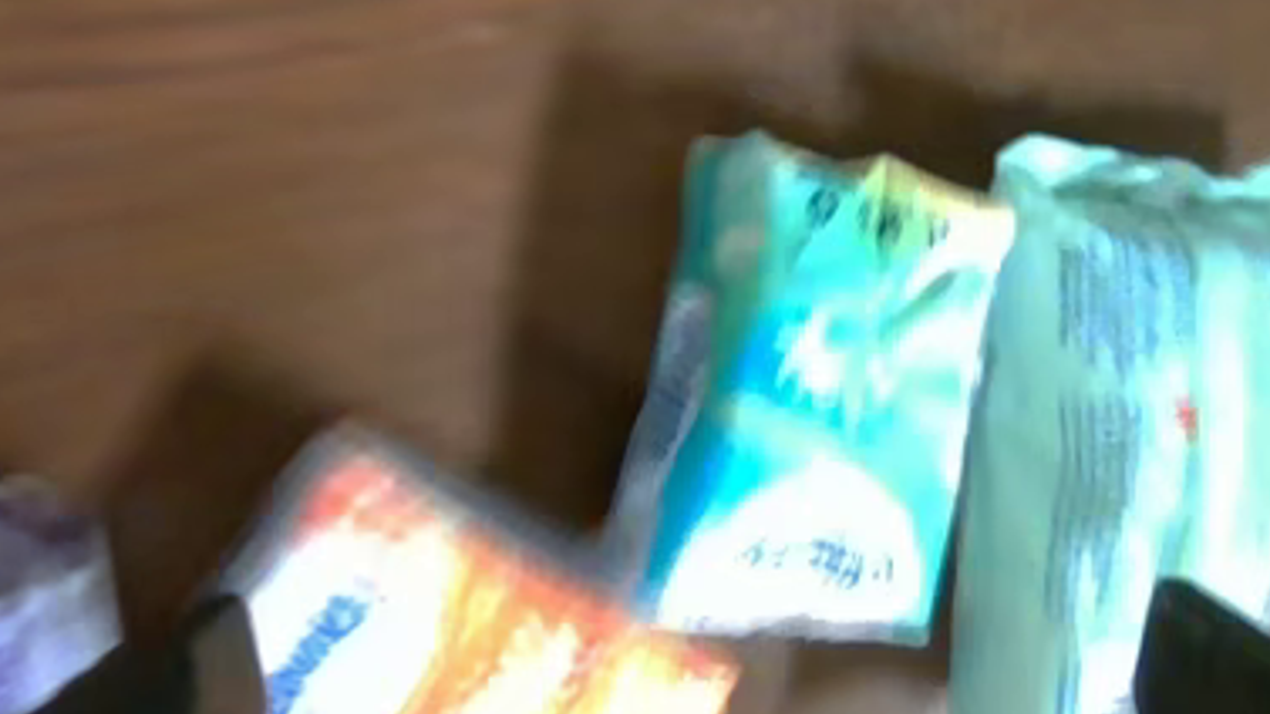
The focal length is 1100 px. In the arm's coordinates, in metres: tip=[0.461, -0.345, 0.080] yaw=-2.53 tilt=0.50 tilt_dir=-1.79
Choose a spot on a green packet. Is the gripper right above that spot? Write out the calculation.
Green packet: pixel (1157, 358)
Going straight down, the gripper lands at: (498, 406)
Error right in the image ~ 0.098 m
Error up in the image ~ 0.008 m
Image right, in the arm's axes = (cos(yaw), sin(yaw)) = (cos(-2.53), sin(-2.53)) = (-0.819, -0.574)
Image up, in the arm's axes = (-sin(yaw), cos(yaw)) = (0.574, -0.819)
Move = error right * image right + error up * image up = 0.098 * (-0.819, -0.574) + 0.008 * (0.574, -0.819) = (-0.076, -0.063) m
New position = tip + move = (0.461, -0.345) + (-0.076, -0.063) = (0.385, -0.408) m
Distance to move = sqrt((-0.076)**2 + (-0.063)**2) = 0.099 m
Lined up (within 0.02 m)? 0.099 >= 0.02, so no
